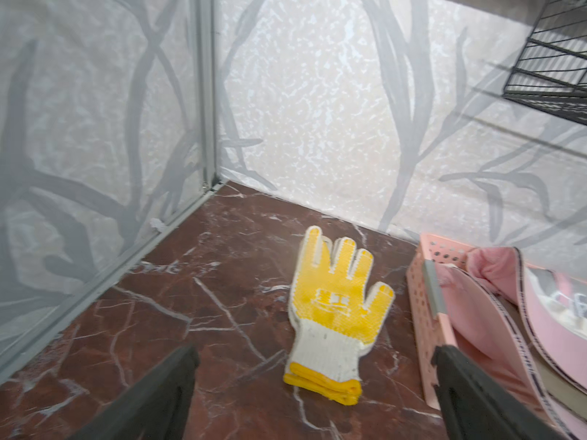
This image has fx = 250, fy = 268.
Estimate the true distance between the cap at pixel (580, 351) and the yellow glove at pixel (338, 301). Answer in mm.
approx. 265 mm
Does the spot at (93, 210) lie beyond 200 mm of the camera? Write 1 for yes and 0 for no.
1
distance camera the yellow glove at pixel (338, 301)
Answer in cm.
approx. 32.8 cm
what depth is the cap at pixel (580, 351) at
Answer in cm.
approx. 23.9 cm
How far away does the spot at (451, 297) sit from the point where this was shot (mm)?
approx. 284 mm
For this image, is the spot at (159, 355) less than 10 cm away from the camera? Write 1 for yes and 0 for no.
0
